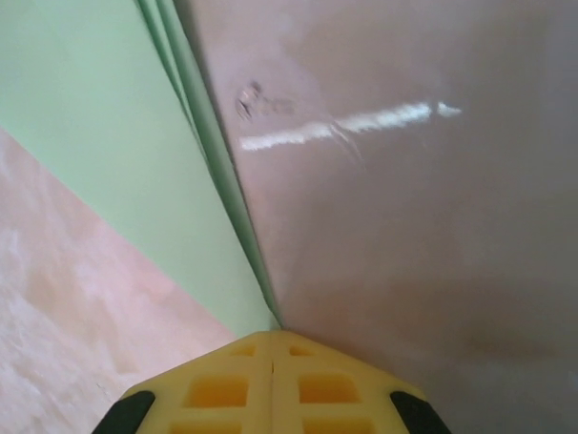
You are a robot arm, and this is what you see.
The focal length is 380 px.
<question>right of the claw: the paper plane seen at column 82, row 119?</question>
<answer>no</answer>
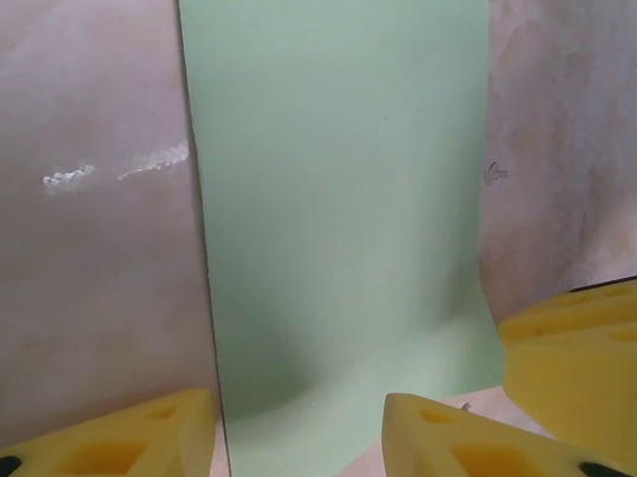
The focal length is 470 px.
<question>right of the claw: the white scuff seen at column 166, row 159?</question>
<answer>no</answer>
